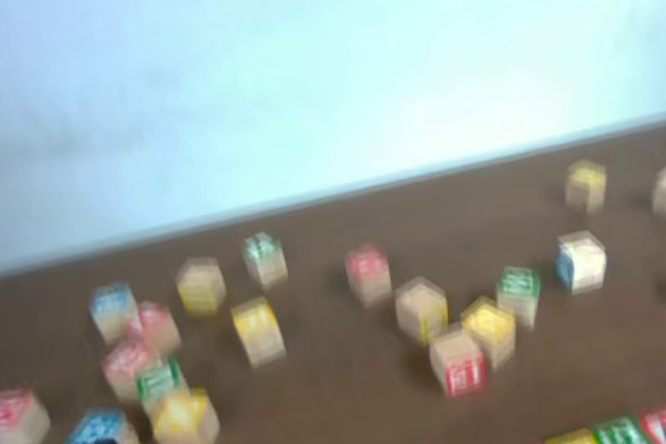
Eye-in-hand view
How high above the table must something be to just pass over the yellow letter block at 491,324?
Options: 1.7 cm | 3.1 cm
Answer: 3.1 cm
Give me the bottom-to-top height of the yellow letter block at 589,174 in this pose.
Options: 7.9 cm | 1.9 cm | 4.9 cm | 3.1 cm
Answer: 3.1 cm
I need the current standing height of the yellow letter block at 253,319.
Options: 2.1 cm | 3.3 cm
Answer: 3.3 cm
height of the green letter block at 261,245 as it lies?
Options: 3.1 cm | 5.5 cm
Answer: 3.1 cm
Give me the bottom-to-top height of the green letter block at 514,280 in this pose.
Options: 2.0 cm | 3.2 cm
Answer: 3.2 cm
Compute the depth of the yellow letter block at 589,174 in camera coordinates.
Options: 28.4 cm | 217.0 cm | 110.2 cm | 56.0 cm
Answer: 56.0 cm
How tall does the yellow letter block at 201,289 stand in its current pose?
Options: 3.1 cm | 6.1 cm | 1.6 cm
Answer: 3.1 cm
